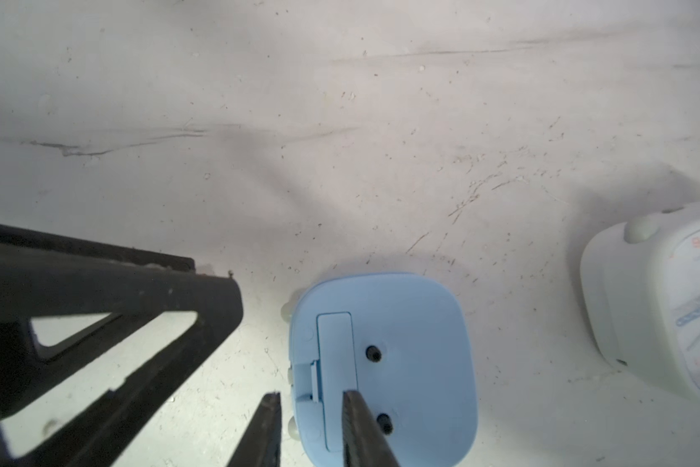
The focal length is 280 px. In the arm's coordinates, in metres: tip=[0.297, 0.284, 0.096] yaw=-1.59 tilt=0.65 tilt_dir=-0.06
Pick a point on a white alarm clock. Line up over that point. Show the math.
White alarm clock: at (640, 321)
Spot straight below the gripper: (307, 376)
Offset right in the picture ≈ 0.172 m
Offset up in the picture ≈ 0.025 m
Picture right, in the arm's axes = (cos(yaw), sin(yaw)) = (cos(-1.59), sin(-1.59)) = (-0.019, -1.000)
Picture up, in the arm's axes = (-sin(yaw), cos(yaw)) = (1.000, -0.019)
Move = offset right × picture right + offset up × picture up = 0.172 × (-0.019, -1.000) + 0.025 × (1.000, -0.019) = (0.022, -0.172) m
New position = tip + move = (0.297, 0.284) + (0.022, -0.172) = (0.319, 0.112) m
Length of the move = √(0.022² + (-0.172)²) = 0.173 m
Lined up already (within 0.02 m)? 0.173 ≥ 0.02, so no
